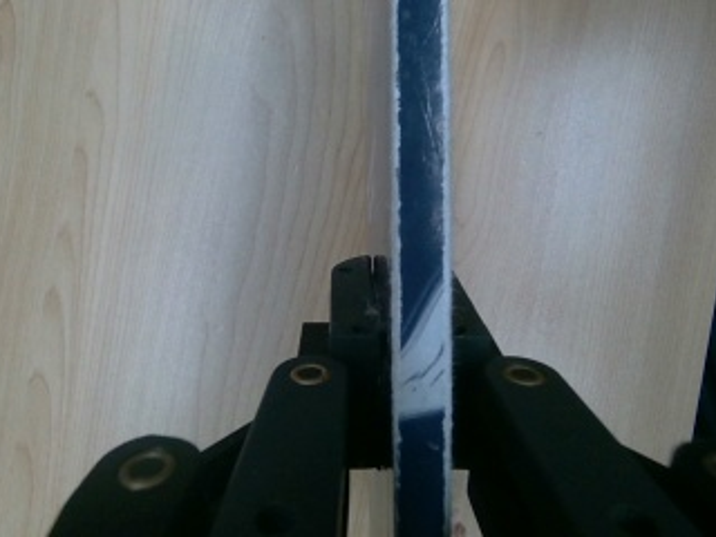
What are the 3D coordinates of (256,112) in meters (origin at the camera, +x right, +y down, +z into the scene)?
(-0.058, -0.088, 0.274)

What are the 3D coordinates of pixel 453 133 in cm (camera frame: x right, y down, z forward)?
(5.2, -7.5, 27.0)

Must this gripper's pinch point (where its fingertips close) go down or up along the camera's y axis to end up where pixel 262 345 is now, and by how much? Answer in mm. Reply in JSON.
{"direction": "down", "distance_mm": 36}

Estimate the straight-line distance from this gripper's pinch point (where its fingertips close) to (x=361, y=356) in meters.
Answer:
0.032

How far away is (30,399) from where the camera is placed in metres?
0.273

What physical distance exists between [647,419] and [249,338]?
21.9 cm

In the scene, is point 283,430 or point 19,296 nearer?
point 283,430

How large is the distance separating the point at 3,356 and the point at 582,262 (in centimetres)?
33.3

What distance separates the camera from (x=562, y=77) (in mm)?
268

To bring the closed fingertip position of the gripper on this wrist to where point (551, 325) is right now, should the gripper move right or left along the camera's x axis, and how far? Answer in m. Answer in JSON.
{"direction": "right", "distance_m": 0.099}

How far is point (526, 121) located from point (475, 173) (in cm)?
4.0

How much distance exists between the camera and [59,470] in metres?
0.271

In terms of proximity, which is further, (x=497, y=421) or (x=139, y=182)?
(x=139, y=182)

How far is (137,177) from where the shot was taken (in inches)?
10.81

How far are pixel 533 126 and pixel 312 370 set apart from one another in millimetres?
236

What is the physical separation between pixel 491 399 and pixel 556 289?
0.213 meters

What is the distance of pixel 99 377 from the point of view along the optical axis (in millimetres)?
272

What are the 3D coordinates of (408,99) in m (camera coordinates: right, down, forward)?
(0.006, -0.021, 0.062)

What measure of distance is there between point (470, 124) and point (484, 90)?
0.066 ft

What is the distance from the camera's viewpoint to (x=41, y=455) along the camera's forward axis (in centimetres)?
27.2

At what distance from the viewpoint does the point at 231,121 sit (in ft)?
0.898

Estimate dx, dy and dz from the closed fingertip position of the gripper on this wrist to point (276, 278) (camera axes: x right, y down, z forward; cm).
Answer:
(-5.1, -0.2, 15.7)

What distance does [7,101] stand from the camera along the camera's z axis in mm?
278

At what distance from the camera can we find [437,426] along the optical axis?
0.209 ft

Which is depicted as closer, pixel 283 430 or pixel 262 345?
pixel 283 430
